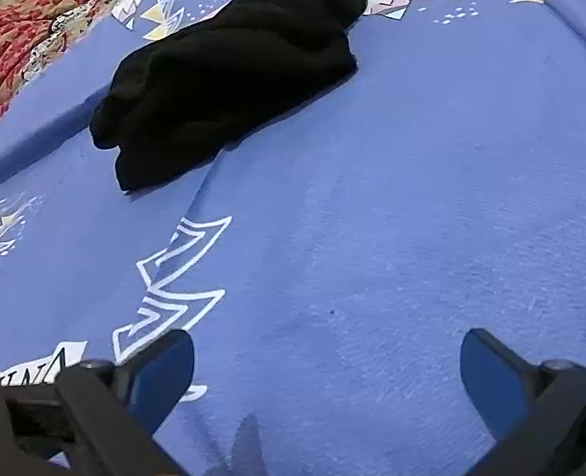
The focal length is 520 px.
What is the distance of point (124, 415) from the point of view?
0.251ft

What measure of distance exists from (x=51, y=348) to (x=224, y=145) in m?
0.189

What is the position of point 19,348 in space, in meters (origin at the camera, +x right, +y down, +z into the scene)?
(-0.188, 0.077, 0.327)

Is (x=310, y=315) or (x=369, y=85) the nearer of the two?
(x=310, y=315)

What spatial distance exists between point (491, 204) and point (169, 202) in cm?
24.1

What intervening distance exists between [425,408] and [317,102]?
0.249 meters

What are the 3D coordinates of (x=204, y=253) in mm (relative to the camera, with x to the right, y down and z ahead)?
(-47, 8, 285)

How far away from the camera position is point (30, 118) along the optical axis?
2.421 feet

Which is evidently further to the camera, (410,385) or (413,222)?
(413,222)

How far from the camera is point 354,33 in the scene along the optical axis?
1.384 ft

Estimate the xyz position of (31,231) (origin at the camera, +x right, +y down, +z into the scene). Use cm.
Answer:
(-26.0, -0.3, 48.4)

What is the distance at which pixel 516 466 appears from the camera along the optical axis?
0.060 m

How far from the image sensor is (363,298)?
0.643 ft

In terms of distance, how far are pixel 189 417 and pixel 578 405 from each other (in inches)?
6.06

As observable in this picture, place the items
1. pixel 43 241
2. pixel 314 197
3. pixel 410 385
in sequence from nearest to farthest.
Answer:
pixel 410 385
pixel 314 197
pixel 43 241

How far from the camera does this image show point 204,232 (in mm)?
303

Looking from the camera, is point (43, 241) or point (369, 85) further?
point (43, 241)

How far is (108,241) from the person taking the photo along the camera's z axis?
37.6 centimetres

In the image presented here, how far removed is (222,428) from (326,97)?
0.241 metres

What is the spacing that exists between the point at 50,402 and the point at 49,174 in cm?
60.3

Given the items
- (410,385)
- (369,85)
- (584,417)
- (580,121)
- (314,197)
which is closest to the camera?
(584,417)

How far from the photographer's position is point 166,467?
0.064m

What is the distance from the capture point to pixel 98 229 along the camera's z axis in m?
0.407
